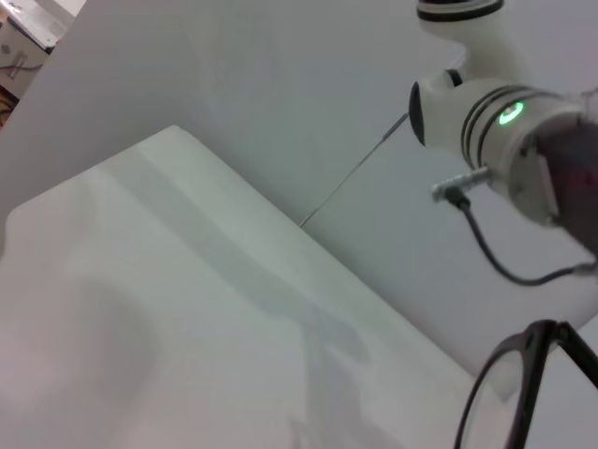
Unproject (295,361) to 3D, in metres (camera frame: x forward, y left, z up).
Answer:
(0.510, 0.003, -0.123)

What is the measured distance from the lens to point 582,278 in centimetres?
77.0

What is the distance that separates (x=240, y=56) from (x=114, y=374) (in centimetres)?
46.3

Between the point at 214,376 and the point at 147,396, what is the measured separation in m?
0.070

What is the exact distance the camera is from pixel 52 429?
290mm

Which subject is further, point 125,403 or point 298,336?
point 298,336

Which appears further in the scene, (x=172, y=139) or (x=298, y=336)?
(x=172, y=139)

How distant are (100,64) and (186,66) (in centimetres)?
11.0

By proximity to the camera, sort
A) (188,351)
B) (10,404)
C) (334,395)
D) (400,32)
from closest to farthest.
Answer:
1. (10,404)
2. (188,351)
3. (334,395)
4. (400,32)

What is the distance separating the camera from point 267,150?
0.739 m

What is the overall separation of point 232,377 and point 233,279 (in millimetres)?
129

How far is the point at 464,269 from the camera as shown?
2.543 feet

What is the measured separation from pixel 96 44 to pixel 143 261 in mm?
382

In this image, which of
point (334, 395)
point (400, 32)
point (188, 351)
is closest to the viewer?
point (188, 351)

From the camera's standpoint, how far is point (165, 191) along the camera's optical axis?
1.877ft

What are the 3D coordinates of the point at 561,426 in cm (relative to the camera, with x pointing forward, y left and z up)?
(68.0, -31.4, -24.2)

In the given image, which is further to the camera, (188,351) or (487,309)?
(487,309)

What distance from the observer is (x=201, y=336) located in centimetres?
43.9

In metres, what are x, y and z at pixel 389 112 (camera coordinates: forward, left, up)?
(0.708, -0.113, 0.139)

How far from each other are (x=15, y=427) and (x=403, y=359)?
1.607 feet

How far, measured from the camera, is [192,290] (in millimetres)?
476

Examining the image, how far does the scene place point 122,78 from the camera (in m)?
0.725

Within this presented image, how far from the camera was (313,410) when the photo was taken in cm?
47.3
